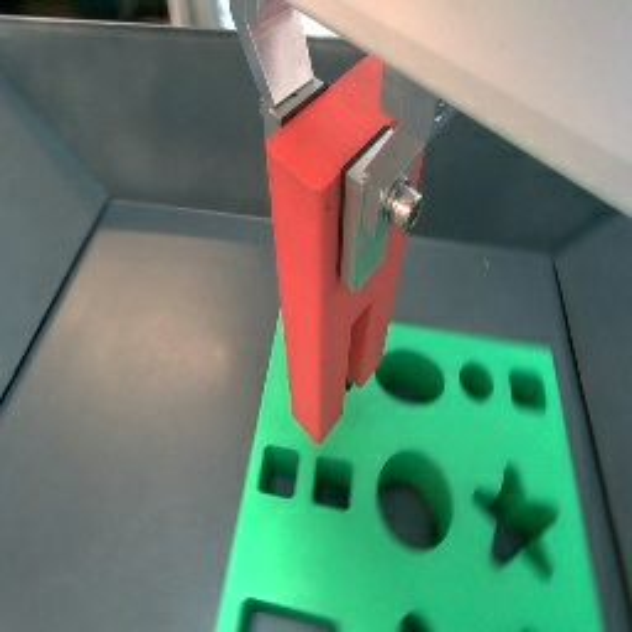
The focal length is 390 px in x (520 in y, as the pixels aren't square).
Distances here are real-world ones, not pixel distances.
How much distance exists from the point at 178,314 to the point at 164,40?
20.1 cm

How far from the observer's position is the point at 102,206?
47.5 centimetres

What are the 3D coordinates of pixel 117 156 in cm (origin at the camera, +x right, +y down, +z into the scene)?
(-22.6, -14.1, 45.1)

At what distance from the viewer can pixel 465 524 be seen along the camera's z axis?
0.837ft

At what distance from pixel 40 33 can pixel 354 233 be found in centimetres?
43.4

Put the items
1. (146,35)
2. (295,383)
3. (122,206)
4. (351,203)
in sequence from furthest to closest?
1. (122,206)
2. (146,35)
3. (295,383)
4. (351,203)

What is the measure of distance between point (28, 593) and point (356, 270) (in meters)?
0.32

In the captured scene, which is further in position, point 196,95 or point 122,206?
point 122,206

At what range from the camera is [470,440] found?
28.1 centimetres

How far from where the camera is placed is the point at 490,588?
23.8 centimetres

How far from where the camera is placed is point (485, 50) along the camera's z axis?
0.07 m

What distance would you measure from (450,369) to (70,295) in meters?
0.39

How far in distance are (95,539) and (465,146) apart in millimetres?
425

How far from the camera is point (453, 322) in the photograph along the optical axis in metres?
0.39

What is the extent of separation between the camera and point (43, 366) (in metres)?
0.38

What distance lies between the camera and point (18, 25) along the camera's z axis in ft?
1.27

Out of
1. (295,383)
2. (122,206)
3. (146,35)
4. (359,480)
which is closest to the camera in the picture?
(295,383)

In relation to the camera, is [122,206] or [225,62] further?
[122,206]

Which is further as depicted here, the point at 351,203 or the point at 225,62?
the point at 225,62

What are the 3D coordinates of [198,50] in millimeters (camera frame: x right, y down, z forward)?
(-106, -192, 369)

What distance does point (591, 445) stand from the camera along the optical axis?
1.074 feet

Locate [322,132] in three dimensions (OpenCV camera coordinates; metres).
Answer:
(0.004, -0.042, 0.118)

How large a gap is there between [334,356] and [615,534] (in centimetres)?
27.3
